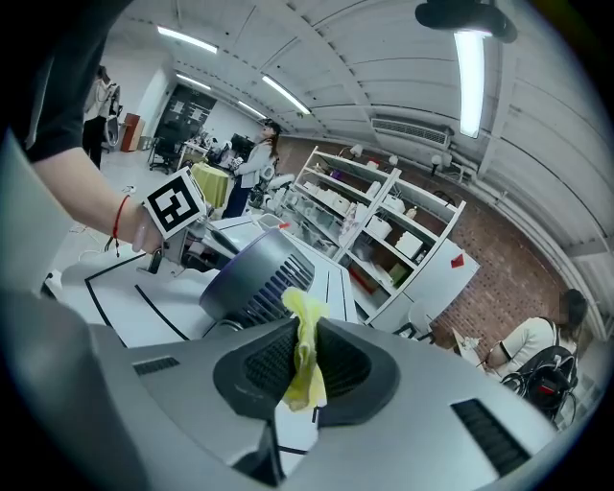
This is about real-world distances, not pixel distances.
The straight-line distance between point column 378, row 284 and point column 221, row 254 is 251 cm.
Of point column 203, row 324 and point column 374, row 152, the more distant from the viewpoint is point column 374, row 152.
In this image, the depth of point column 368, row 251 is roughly 201 cm.
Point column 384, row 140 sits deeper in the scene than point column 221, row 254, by 193 cm.
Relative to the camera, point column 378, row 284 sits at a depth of 226 cm.
